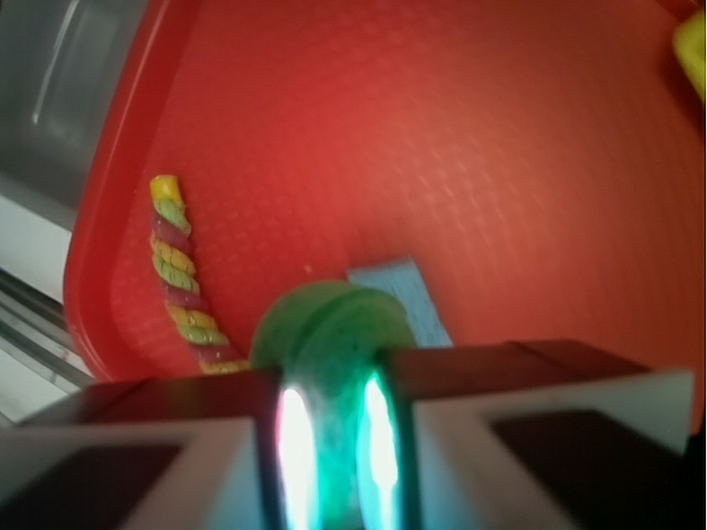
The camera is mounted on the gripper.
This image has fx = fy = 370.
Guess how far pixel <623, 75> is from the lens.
13.1 centimetres
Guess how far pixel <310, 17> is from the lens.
14.8 centimetres
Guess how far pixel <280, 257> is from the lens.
16.6 centimetres
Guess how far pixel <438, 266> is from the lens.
15.5 centimetres
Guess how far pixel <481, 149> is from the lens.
14.5 centimetres
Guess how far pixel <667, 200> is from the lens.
13.5 centimetres
